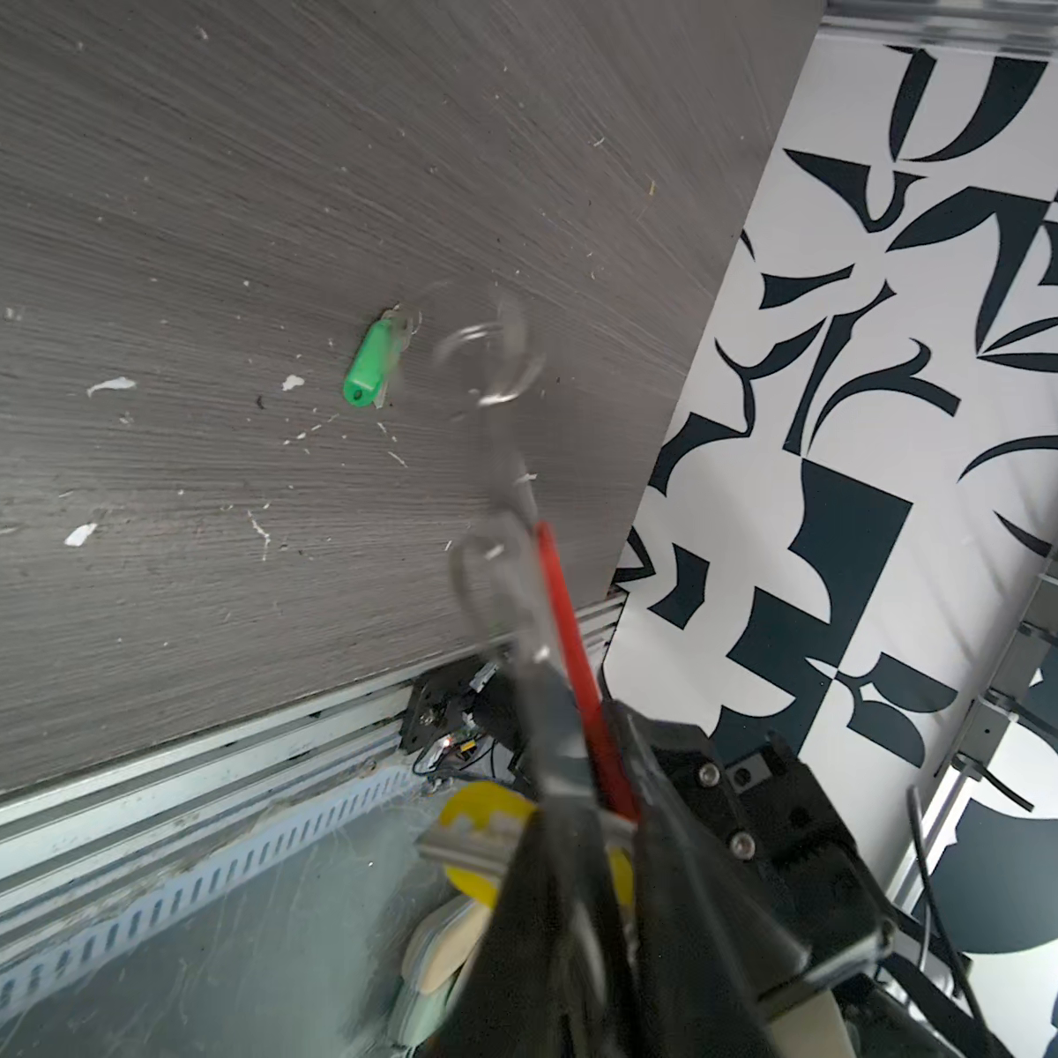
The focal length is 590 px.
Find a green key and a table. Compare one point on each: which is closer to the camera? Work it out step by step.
Green key: at (368, 362), depth ≈ 32.6 cm
Table: at (2, 320), depth ≈ 20.0 cm
Compare the depths: 20.0 < 32.6
Closer to the camera: table
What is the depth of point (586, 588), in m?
0.72
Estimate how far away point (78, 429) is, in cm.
22.9
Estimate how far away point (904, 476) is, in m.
0.69
